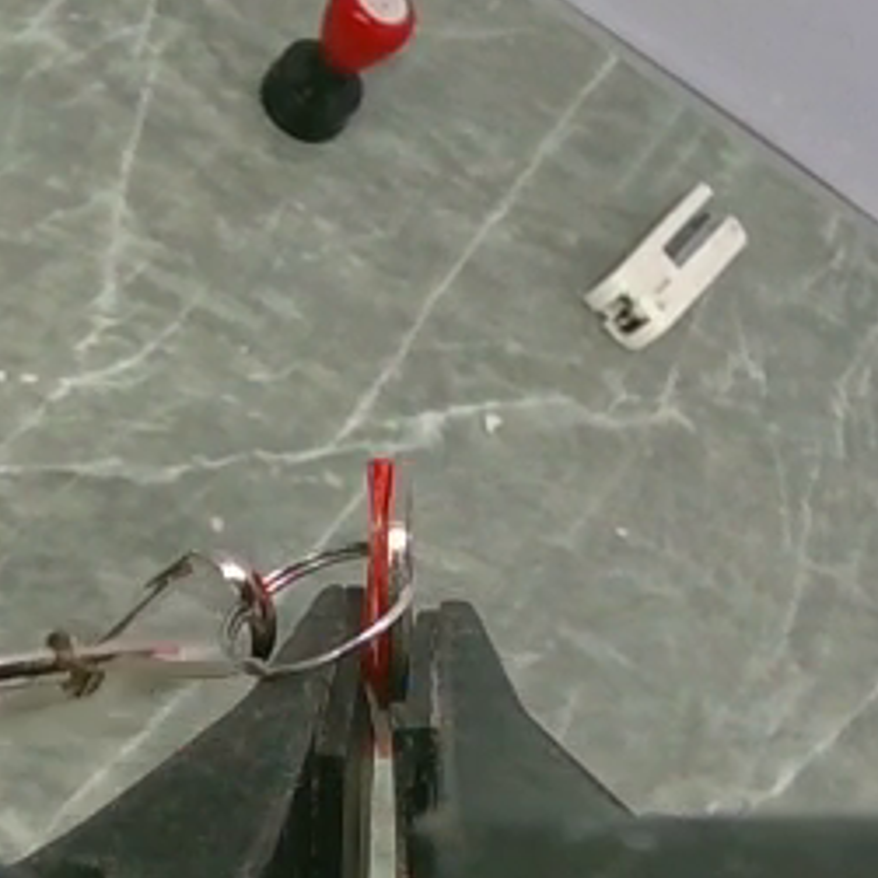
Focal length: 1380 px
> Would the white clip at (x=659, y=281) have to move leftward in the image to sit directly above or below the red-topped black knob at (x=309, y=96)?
yes
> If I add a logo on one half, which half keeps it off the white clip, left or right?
left
